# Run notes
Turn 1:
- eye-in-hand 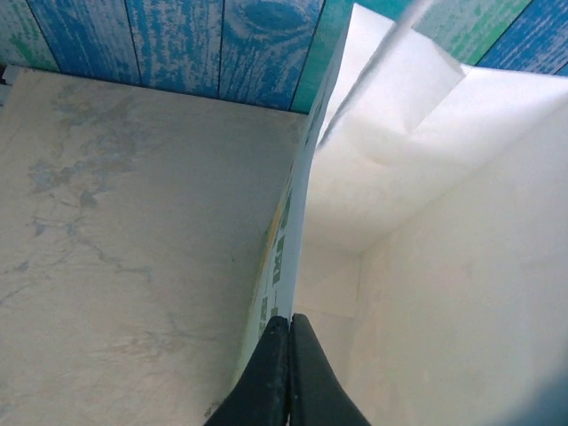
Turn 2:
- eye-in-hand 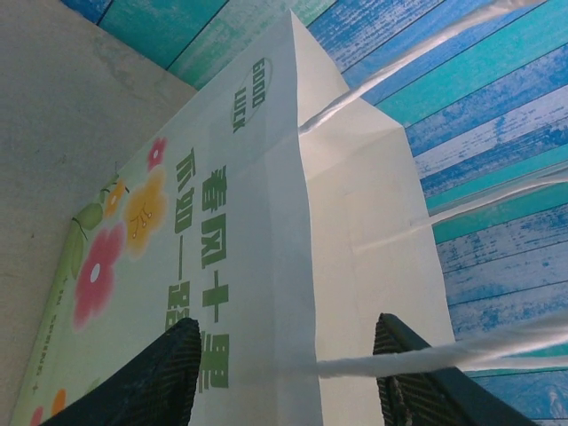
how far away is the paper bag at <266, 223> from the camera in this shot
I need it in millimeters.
120 mm
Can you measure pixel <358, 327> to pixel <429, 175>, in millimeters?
667 mm
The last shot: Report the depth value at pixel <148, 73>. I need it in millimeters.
439 mm
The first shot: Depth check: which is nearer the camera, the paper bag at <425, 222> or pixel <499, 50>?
The paper bag at <425, 222>
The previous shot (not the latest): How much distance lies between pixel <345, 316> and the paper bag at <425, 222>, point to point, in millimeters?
134 mm
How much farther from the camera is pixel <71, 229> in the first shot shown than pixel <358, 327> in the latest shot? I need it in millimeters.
135 mm
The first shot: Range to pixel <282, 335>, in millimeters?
79 mm
